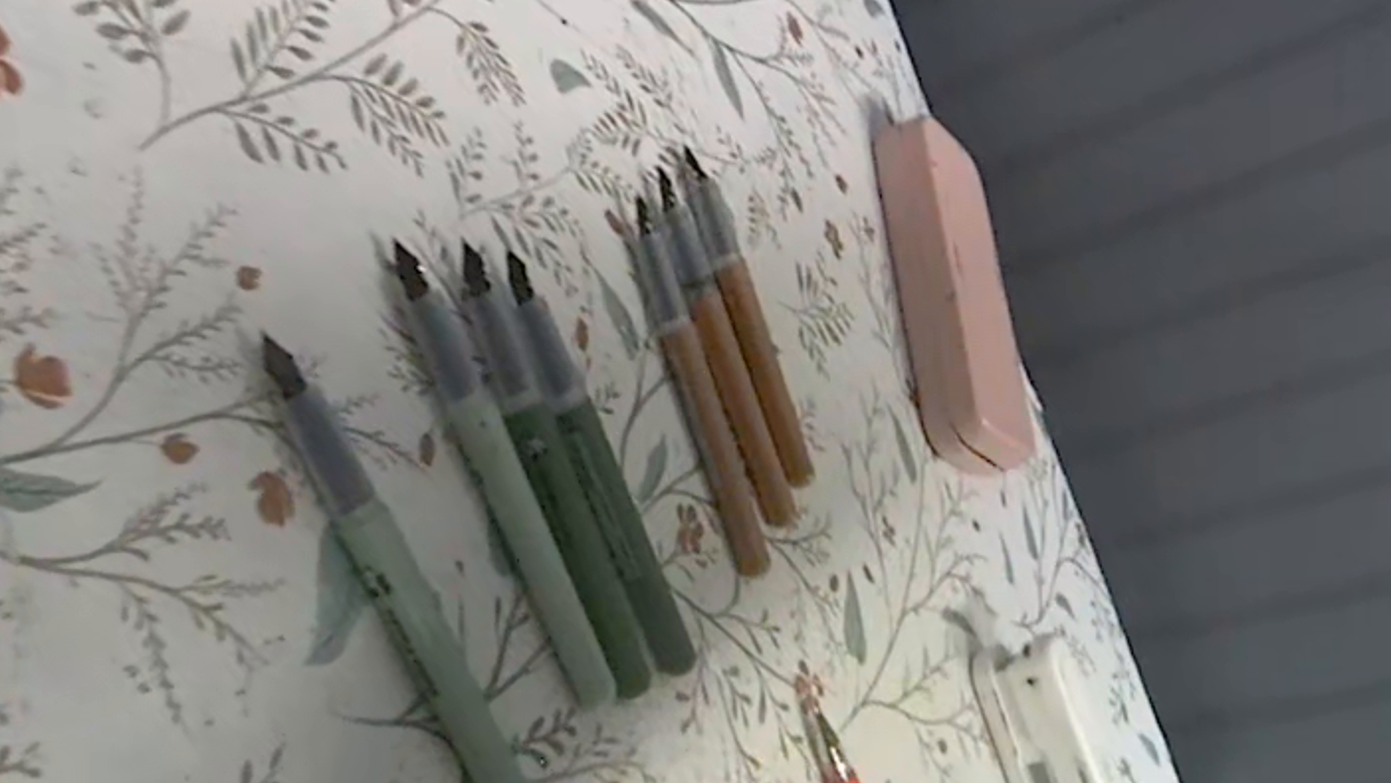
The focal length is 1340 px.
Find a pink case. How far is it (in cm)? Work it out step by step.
Position in the image: (973, 401)
Edge pixels: (913, 118), (987, 470)
Size in the image = √((987 - 913)² + (470 - 118)²) = 360 px
Real size ≈ 16.4 cm
Depth = focal length × real size / size in the image = 1340 × 16.4 / 360 = 61.0 cm
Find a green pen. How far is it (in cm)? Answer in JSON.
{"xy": [351, 508], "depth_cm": 29.1}
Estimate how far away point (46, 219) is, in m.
0.257
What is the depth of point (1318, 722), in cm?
77.2
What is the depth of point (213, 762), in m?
0.250
